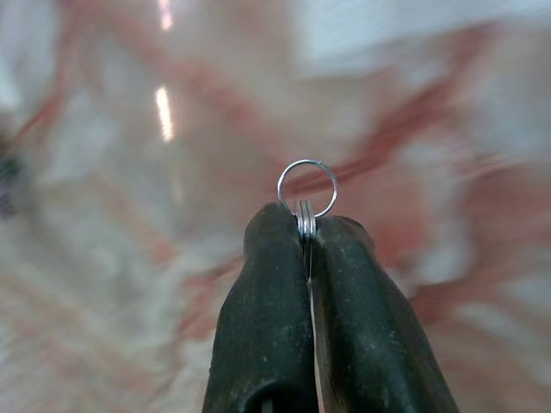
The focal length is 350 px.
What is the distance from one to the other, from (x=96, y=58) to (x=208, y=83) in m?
0.079

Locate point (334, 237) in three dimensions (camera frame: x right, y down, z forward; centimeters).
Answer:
(1.3, 0.7, 7.8)

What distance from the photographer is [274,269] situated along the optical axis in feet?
0.219

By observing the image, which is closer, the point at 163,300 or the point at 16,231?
the point at 163,300

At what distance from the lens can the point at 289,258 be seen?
0.071 meters

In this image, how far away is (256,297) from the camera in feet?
0.202

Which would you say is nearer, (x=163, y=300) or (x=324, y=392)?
(x=324, y=392)

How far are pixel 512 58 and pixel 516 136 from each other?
32 mm

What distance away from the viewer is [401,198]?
179 mm

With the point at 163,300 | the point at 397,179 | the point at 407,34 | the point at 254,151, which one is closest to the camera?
the point at 407,34

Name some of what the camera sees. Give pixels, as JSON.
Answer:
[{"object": "key ring", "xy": [307, 188]}]

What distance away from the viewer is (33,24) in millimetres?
221

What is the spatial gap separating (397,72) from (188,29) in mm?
111

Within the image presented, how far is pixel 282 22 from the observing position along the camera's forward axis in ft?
0.539

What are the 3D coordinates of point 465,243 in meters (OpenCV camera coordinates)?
(0.096, 0.019, 0.177)

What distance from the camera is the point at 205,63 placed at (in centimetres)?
18.9

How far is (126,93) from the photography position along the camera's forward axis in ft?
0.715

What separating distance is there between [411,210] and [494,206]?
37 mm
